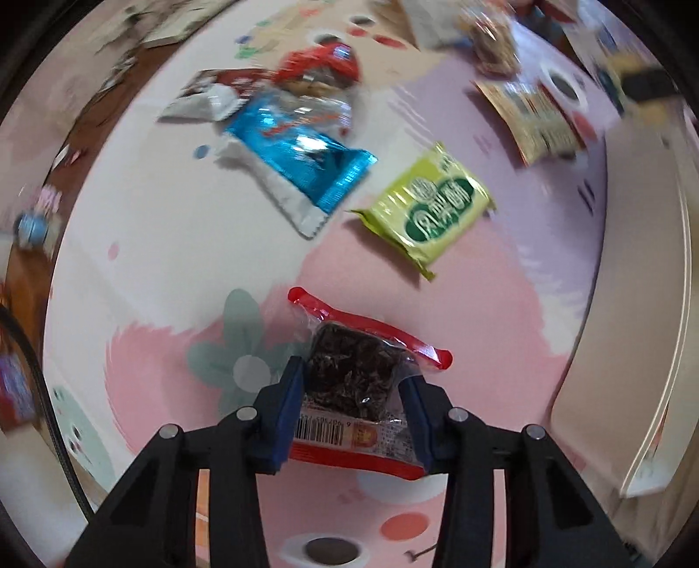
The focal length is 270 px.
depth of the red wrapper near (323,65)
Answer:
Approx. 10.7cm
Is the point at (143,215) farther from the camera than the point at (454,414), or is it the other way around?
Answer:
The point at (143,215)
How far from the camera would you say the point at (500,218) is?
Answer:
Approx. 13.4cm
Length of the straight line joining the point at (143,215) and the red wrapper near (323,65)?
Answer:
Approx. 14.2cm
Find the depth of the point at (337,170).
Answer:
Approx. 12.8cm
Can you estimate how far the point at (186,265) is from the point at (386,222)?
Answer:
Approx. 11.1cm
Please report the distance between the lens and the point at (186,265).
Answer:
Approx. 13.1cm
